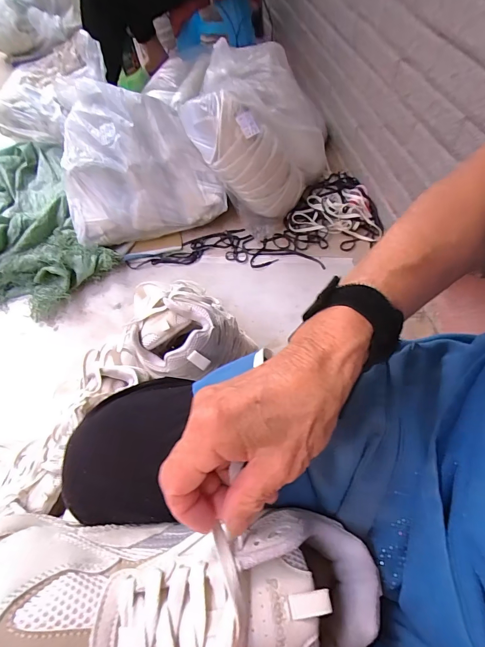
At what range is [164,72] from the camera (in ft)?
3.884

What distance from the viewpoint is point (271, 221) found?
0.967 metres

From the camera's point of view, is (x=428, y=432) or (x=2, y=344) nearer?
(x=428, y=432)

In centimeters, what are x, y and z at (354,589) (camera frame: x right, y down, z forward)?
(7.3, 17.4, 23.4)

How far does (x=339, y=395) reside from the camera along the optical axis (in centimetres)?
18.9

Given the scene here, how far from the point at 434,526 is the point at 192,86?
1.293 m

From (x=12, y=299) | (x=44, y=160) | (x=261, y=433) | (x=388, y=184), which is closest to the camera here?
(x=261, y=433)

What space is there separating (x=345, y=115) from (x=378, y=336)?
104.5cm

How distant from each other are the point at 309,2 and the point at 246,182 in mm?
880

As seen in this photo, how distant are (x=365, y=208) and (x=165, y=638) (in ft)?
3.139

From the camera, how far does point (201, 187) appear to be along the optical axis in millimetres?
951

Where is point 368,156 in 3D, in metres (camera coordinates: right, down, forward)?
(0.332, -0.439, 0.943)

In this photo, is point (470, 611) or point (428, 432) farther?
point (428, 432)

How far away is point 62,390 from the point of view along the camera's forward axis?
1.954ft

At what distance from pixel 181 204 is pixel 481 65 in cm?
67.2

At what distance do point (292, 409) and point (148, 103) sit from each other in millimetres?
1029

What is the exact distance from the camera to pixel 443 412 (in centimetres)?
26.0

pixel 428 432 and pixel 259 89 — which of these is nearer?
pixel 428 432

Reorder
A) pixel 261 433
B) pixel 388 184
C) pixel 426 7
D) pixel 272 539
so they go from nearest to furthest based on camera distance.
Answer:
1. pixel 261 433
2. pixel 272 539
3. pixel 426 7
4. pixel 388 184

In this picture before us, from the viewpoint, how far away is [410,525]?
0.786ft

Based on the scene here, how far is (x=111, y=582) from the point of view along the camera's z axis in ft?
0.657

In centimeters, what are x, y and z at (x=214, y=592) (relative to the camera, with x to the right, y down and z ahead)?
(-1.5, 14.9, 19.8)

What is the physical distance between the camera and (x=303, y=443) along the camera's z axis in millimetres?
185
